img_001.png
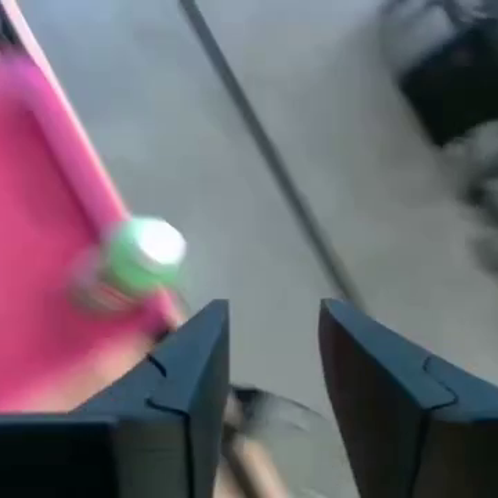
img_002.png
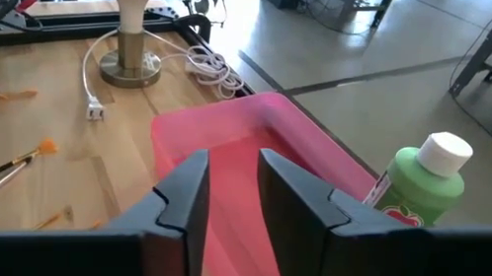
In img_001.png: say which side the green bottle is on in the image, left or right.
left
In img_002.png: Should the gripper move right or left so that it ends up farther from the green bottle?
left
